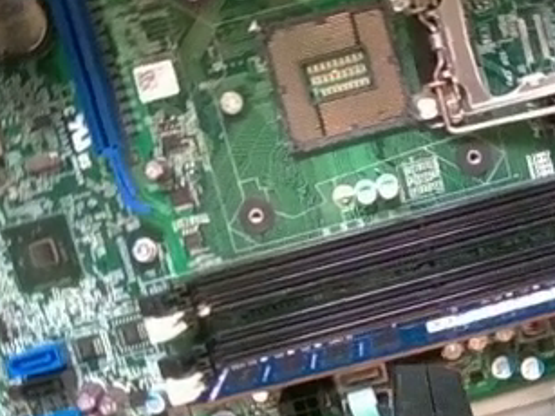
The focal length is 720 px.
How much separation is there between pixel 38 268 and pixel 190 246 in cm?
5.1

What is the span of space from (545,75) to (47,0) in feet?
0.532

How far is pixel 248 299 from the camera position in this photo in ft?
0.787

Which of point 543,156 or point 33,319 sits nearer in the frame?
point 543,156

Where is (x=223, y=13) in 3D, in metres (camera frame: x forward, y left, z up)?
(0.236, 0.017, 0.063)

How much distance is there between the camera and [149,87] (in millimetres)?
241

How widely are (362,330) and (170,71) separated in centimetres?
10.5

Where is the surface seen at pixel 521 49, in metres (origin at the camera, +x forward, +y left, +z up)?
(0.227, -0.080, 0.052)

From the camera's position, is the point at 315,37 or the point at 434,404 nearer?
the point at 434,404

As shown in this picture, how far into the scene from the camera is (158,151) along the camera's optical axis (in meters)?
0.244

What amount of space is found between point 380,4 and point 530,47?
5.2 centimetres

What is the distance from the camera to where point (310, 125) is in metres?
0.234

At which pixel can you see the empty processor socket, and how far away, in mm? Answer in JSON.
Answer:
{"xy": [338, 76], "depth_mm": 233}

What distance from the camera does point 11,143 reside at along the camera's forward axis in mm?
248

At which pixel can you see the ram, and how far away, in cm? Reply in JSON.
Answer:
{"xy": [411, 328], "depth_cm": 22.5}

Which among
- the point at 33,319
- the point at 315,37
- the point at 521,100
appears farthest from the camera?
the point at 33,319

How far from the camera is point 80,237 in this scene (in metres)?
0.249

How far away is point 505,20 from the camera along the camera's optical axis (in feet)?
0.742

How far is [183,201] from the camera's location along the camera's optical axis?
9.56 inches
